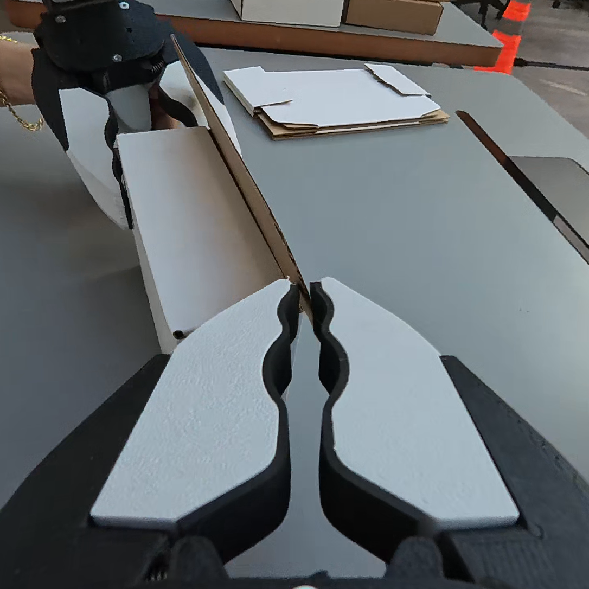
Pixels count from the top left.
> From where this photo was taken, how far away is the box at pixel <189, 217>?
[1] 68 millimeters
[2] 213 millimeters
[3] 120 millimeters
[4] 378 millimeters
2
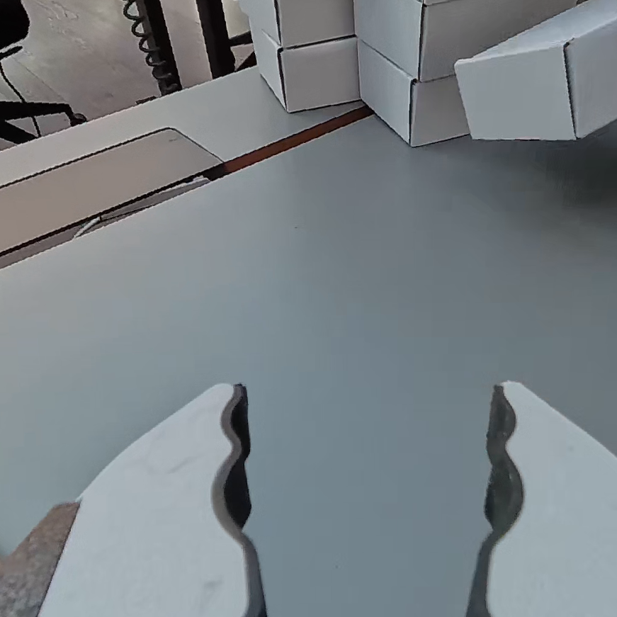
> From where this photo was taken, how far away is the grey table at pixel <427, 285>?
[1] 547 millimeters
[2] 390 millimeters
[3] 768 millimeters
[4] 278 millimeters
2
